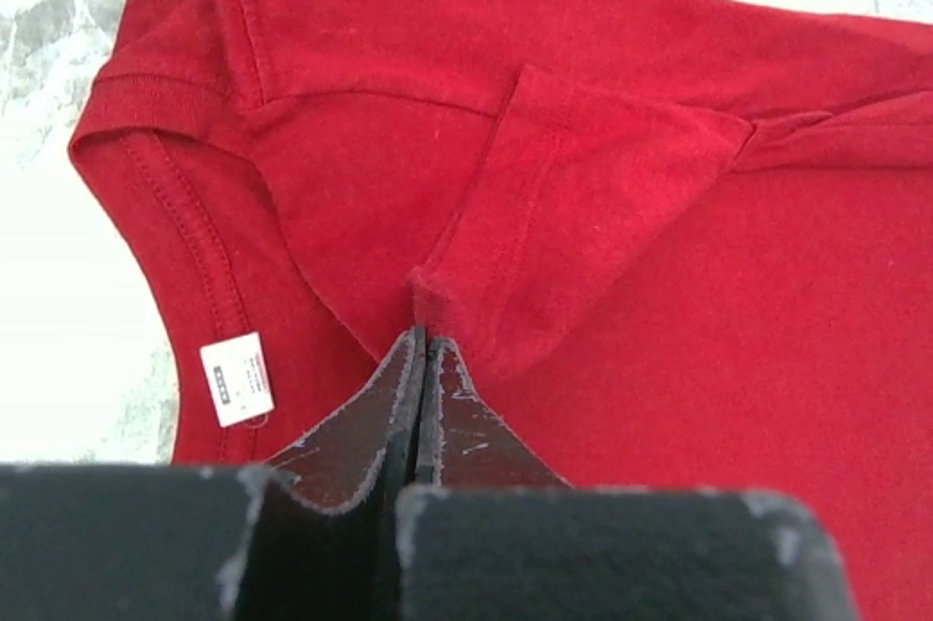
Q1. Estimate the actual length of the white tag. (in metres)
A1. 0.026 m end to end.

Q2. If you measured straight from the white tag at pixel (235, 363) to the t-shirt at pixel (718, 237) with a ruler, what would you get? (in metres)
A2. Roughly 0.209 m.

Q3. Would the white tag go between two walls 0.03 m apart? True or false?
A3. true

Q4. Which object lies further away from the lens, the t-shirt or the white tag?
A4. I'd go with the t-shirt.

